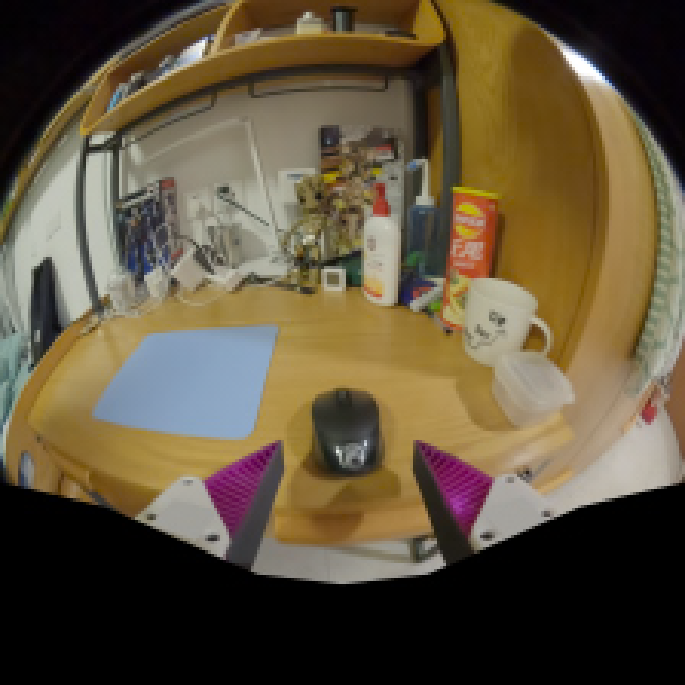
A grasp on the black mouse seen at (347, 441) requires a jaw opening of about five centimetres.
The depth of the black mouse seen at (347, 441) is nineteen centimetres.
